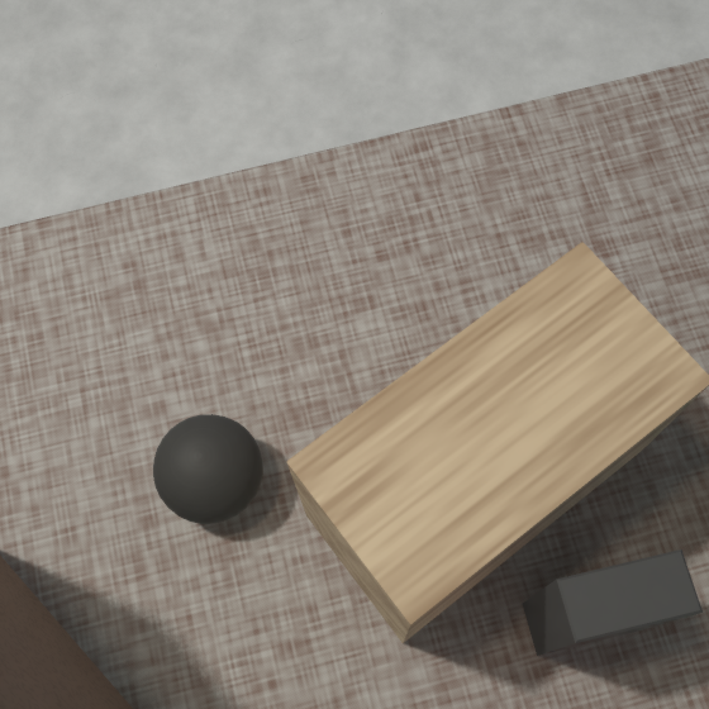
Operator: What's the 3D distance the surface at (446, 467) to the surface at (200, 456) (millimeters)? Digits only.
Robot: 103
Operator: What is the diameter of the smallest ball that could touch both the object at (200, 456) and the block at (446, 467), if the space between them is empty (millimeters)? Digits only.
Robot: 19
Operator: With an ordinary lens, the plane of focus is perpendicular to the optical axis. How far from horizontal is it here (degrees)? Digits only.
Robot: 20
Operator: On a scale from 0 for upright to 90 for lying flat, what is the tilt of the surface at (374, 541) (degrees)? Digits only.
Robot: 90
